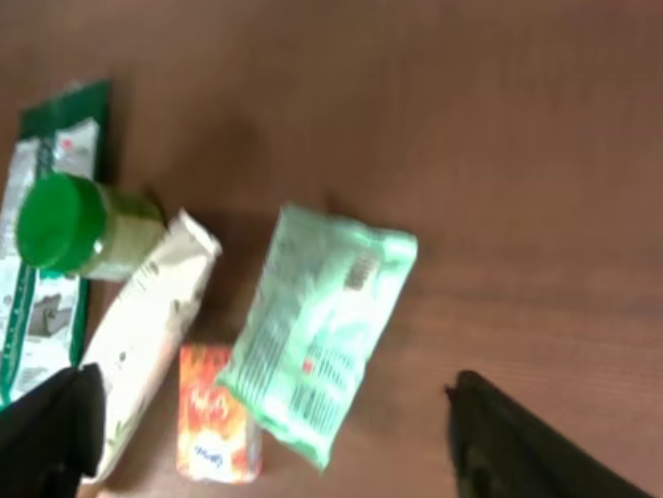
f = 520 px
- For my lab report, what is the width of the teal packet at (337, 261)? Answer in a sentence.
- The width across the teal packet at (337, 261) works out to 7 cm.
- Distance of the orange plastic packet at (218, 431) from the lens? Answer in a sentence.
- The camera sees the orange plastic packet at (218, 431) at a depth of 30 cm.
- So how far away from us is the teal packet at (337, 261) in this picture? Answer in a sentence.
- The z-distance from the camera to the teal packet at (337, 261) is 29 cm.
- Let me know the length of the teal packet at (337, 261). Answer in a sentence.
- At its longest, the teal packet at (337, 261) measures roughly 12 cm.
